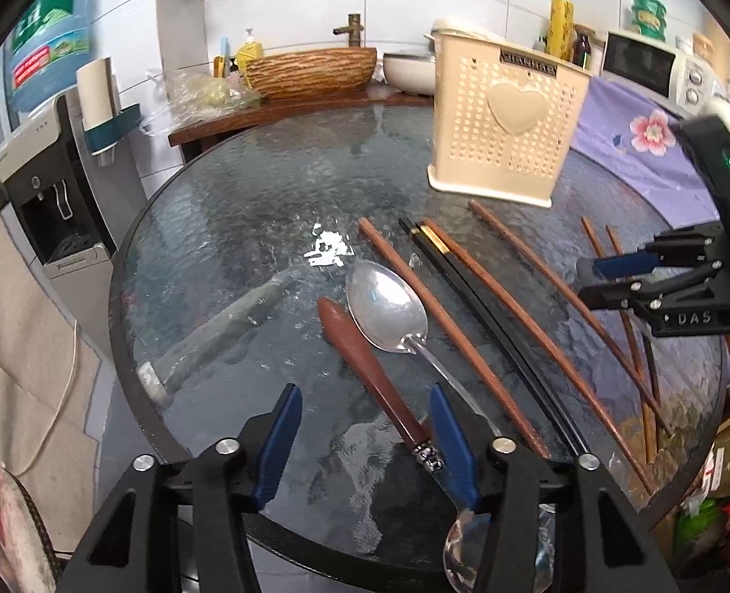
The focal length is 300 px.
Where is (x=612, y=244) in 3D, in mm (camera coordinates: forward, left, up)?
(230, -254, 58)

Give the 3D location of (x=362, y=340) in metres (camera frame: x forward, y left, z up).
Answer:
(0.146, 0.001, -0.022)

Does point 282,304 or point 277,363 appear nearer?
point 277,363

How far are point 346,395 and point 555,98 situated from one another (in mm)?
288

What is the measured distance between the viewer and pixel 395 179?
298 millimetres

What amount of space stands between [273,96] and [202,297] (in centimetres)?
74.3

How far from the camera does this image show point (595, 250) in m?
0.221

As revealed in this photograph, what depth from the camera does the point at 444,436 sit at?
0.087 metres

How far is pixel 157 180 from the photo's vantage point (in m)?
0.722

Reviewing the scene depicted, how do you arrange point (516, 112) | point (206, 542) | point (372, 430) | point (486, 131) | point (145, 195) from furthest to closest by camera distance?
point (145, 195) → point (486, 131) → point (516, 112) → point (372, 430) → point (206, 542)

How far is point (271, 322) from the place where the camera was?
0.558 ft

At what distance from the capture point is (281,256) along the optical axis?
21.1 centimetres

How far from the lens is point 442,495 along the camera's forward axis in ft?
0.340

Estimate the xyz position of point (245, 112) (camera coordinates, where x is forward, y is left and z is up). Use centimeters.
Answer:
(62.2, 30.4, 47.1)

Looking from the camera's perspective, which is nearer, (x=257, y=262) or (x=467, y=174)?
(x=257, y=262)

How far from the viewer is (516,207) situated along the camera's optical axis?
0.866 feet

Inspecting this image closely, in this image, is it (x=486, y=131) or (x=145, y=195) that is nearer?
(x=486, y=131)

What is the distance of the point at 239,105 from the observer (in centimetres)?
64.2

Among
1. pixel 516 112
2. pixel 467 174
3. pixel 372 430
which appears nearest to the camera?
pixel 372 430

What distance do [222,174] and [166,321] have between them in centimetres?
24.2

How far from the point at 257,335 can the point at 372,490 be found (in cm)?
10.4

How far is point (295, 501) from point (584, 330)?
0.640ft

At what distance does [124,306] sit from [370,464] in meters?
0.212
